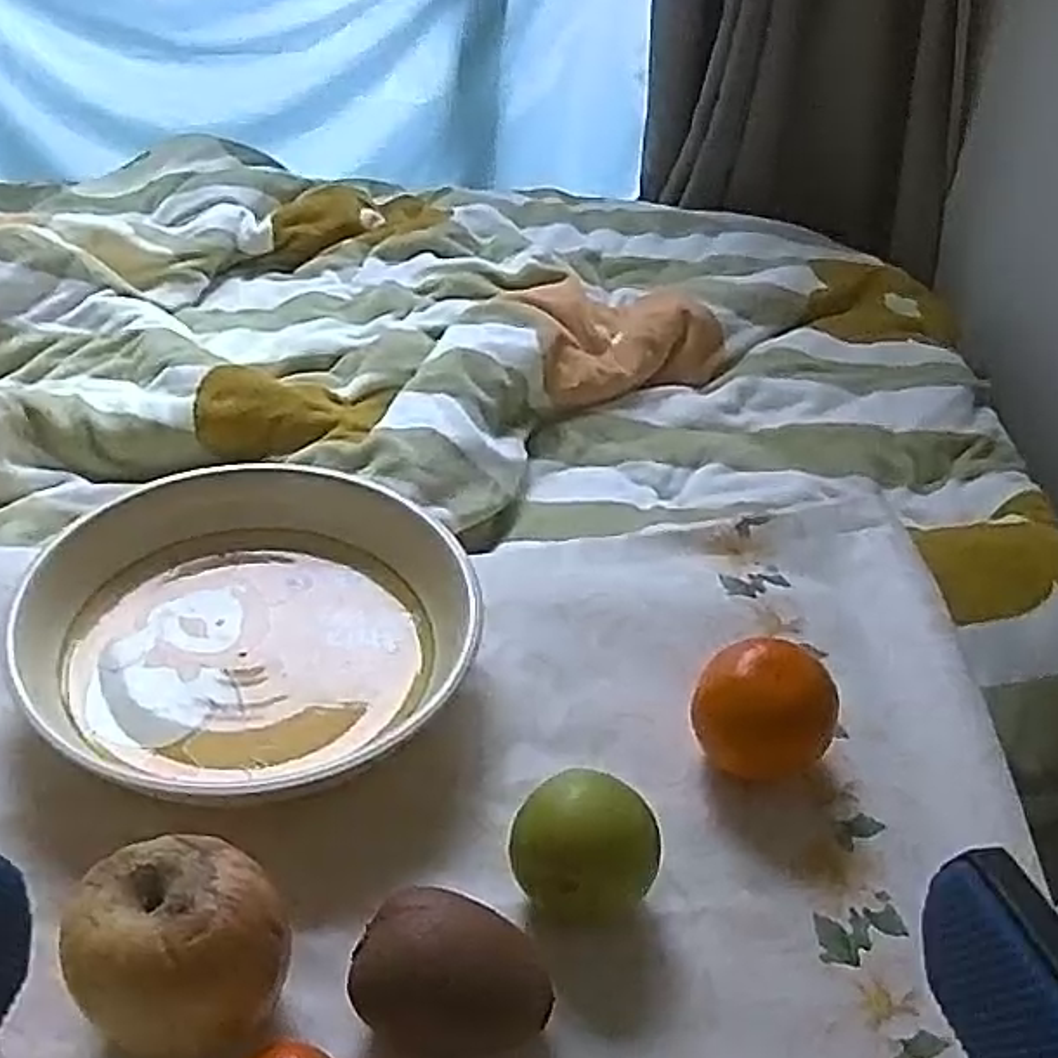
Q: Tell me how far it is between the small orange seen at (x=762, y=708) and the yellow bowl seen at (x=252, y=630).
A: 21.8 centimeters.
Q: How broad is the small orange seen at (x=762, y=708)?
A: 5.8 centimeters.
